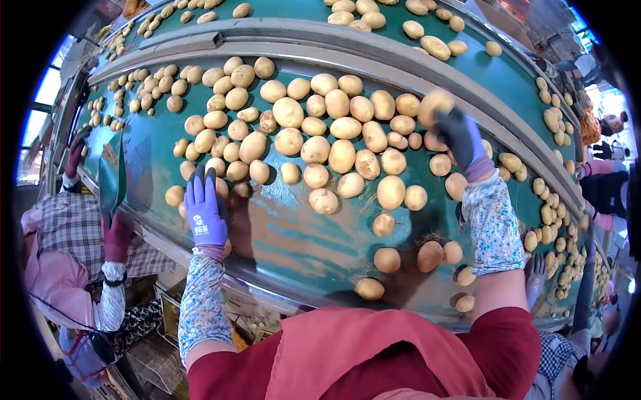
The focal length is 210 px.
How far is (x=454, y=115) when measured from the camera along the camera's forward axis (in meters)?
0.26

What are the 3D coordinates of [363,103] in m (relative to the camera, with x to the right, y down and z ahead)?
(0.065, -0.208, 0.365)

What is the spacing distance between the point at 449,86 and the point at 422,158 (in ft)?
0.62

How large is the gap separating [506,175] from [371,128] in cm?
38.0

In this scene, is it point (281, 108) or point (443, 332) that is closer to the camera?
point (443, 332)

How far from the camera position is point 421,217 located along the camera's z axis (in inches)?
16.80

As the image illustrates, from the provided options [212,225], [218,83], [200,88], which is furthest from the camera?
[200,88]

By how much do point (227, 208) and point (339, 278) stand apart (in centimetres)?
29.5

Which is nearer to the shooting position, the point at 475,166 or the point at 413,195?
the point at 475,166

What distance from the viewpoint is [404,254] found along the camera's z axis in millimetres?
436

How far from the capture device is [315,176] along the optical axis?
0.39 meters

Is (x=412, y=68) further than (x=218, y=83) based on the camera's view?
No

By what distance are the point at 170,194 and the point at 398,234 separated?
1.791ft

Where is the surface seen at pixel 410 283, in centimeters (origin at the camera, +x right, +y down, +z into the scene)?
(18.4, 17.2, 42.8)

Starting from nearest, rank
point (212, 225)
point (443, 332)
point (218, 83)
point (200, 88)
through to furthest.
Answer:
point (443, 332) → point (212, 225) → point (218, 83) → point (200, 88)

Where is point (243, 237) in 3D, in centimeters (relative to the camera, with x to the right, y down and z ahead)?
(-19.7, 6.5, 43.1)

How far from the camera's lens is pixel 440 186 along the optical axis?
1.382 ft

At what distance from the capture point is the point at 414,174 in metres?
0.42

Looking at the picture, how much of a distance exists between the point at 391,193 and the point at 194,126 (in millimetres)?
475

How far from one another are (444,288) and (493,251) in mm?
243

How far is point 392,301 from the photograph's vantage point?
1.385ft

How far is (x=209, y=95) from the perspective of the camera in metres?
0.44

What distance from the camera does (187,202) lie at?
31.9cm
